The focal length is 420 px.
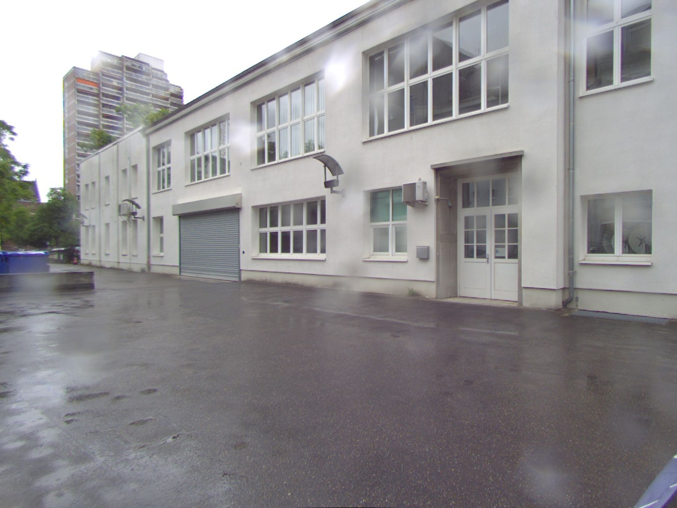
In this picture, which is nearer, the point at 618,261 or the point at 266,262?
the point at 618,261

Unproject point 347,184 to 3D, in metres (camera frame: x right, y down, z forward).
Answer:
(0.30, -2.19, 13.77)

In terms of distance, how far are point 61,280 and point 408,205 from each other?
1113 cm

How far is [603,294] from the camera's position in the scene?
9.03 metres

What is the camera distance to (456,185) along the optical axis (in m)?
11.7

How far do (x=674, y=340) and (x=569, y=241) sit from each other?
269 centimetres

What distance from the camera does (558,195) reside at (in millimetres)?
9097

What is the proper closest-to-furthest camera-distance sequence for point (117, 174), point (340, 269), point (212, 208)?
point (340, 269) → point (212, 208) → point (117, 174)

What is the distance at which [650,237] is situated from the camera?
9.21 m

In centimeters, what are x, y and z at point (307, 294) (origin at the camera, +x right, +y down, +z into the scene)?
(-91, 118, 1259)

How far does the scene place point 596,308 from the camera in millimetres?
9135

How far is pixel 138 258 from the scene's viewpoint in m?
27.4

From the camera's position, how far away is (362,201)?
43.8 ft

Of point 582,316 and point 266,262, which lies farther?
point 266,262

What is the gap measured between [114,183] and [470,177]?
2755 centimetres

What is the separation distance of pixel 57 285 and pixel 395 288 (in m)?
10.6

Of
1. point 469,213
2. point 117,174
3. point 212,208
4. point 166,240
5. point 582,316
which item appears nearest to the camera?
point 582,316

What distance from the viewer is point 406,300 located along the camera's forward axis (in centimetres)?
1110

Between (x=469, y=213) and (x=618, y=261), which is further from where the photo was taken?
(x=469, y=213)

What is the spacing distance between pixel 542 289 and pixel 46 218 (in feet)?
307

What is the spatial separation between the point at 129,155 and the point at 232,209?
13.9 meters

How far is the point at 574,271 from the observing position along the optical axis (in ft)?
30.6

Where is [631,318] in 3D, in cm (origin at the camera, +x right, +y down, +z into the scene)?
(579, 123, 815)
